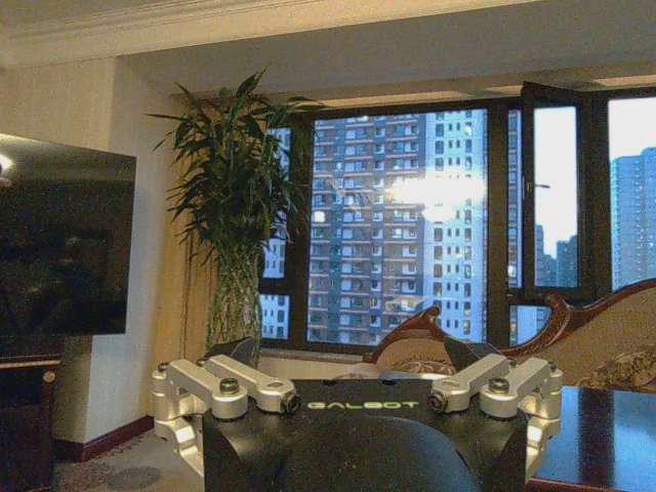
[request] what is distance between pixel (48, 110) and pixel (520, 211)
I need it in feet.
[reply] 8.1
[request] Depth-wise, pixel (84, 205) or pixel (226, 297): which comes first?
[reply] pixel (84, 205)
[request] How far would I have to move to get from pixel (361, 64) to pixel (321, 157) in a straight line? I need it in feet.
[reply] 2.4
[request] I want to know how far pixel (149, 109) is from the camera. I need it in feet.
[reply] 6.9
